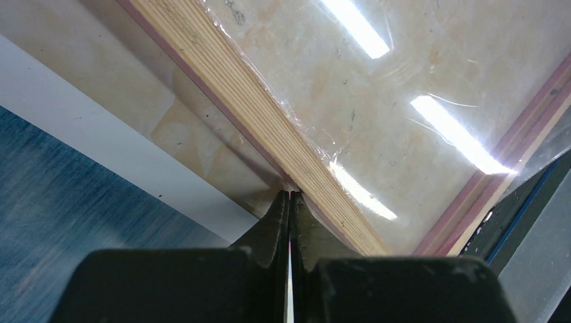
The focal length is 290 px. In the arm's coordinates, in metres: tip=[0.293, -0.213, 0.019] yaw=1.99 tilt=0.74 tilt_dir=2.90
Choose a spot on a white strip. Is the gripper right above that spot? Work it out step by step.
White strip: pixel (44, 100)
Spot straight below the gripper: (285, 195)
Error right in the picture ≈ -0.089 m
Error up in the picture ≈ 0.055 m
Picture right, in the arm's axes = (cos(yaw), sin(yaw)) = (cos(1.99), sin(1.99)) = (-0.407, 0.913)
Picture up, in the arm's axes = (-sin(yaw), cos(yaw)) = (-0.913, -0.407)
Move = error right · picture right + error up · picture up = -0.089 · (-0.407, 0.913) + 0.055 · (-0.913, -0.407) = (-0.014, -0.104) m
New position = tip + move = (0.293, -0.213) + (-0.014, -0.104) = (0.279, -0.317) m
Length of the move = √((-0.014)² + (-0.104)²) = 0.105 m
Lined up (within 0.02 m)? 0.105 ≥ 0.02, so no
